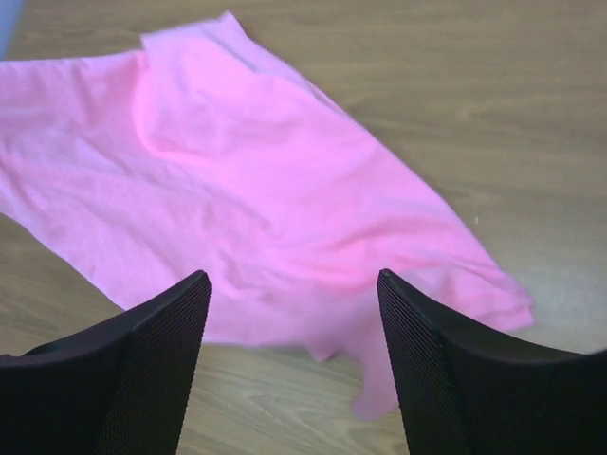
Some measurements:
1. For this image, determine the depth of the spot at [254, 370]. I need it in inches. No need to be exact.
The camera is 13 in from the spot at [254, 370].
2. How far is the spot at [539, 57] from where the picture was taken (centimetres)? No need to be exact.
Depth: 31 cm.
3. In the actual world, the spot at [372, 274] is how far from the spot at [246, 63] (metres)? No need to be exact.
roughly 0.24 m
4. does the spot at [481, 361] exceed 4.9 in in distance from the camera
No.
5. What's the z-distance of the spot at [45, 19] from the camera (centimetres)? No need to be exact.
Approximately 55 cm.
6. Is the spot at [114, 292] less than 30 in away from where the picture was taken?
Yes.
